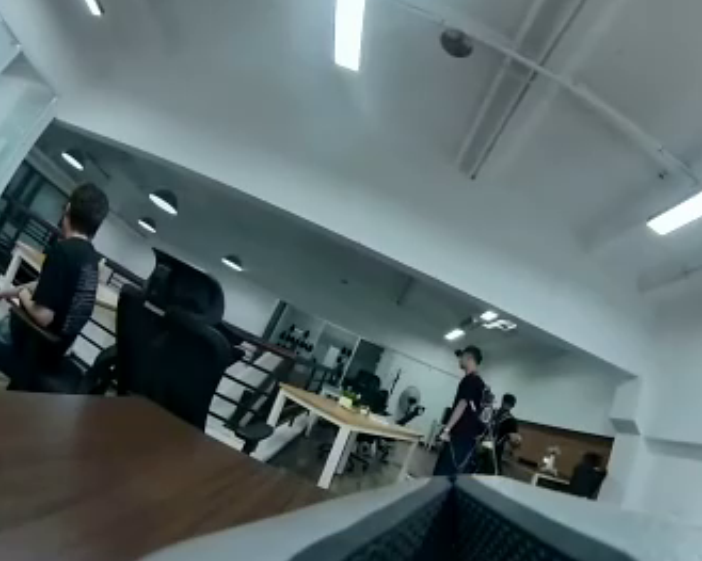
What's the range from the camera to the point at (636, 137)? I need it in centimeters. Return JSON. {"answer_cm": 165}
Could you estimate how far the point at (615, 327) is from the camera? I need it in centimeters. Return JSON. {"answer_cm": 262}
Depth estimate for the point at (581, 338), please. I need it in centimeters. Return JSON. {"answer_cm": 261}
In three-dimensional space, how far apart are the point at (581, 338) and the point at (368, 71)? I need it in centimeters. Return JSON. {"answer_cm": 332}
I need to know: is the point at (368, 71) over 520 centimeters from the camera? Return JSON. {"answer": false}
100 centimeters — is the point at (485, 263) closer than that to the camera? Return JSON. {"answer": false}
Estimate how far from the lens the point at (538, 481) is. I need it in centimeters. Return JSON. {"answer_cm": 317}
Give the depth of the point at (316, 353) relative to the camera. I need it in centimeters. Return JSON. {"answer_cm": 499}
